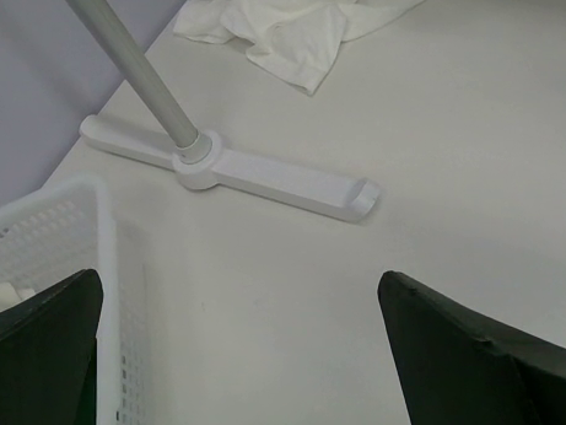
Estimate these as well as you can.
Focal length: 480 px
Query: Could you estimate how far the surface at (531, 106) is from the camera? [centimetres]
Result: 39 centimetres
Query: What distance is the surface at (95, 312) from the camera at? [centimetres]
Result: 14 centimetres
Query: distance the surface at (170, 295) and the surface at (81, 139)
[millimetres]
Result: 274 millimetres
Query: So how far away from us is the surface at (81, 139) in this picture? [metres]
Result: 0.59 metres
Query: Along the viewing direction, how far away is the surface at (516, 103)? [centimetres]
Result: 39 centimetres
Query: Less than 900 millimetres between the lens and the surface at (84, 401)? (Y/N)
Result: Y
